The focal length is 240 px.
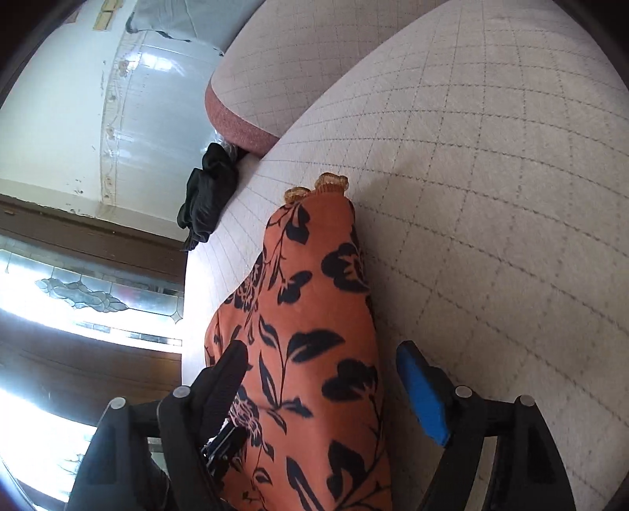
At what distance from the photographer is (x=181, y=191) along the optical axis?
1.205 metres

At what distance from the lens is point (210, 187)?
0.483 meters

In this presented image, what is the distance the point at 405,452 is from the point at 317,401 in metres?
0.073

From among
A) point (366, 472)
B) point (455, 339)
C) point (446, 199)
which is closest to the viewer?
point (366, 472)

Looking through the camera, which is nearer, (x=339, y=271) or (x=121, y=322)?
(x=339, y=271)

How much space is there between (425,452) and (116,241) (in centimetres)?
137.8

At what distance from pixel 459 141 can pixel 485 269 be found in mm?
95

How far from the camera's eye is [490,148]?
0.111 metres

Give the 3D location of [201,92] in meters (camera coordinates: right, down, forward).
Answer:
(-0.934, -1.458, 1.333)

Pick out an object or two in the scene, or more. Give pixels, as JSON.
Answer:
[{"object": "bright window", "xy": [79, 295]}]

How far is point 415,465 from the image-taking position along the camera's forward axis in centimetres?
10.4

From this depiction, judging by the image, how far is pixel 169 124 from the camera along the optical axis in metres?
1.201

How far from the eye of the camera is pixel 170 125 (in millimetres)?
1209

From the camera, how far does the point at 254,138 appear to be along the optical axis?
1.470ft

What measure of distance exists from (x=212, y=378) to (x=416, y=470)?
130 mm

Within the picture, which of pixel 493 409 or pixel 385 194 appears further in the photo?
pixel 385 194

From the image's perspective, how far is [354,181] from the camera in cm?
21.0

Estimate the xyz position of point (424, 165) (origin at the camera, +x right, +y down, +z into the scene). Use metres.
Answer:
(0.077, -0.080, 0.151)
